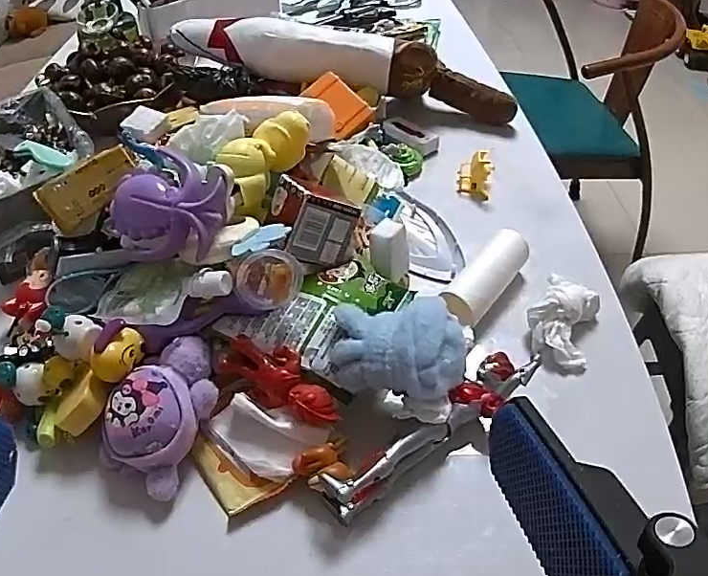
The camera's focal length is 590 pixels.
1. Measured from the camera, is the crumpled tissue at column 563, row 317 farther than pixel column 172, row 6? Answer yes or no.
no
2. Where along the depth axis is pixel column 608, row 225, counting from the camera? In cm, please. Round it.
173 centimeters
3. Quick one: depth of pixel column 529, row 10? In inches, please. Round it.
126 inches
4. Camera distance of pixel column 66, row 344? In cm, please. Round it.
39 centimeters
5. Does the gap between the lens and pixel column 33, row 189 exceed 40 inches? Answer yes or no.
no
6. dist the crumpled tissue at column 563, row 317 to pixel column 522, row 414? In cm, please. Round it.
38 centimeters
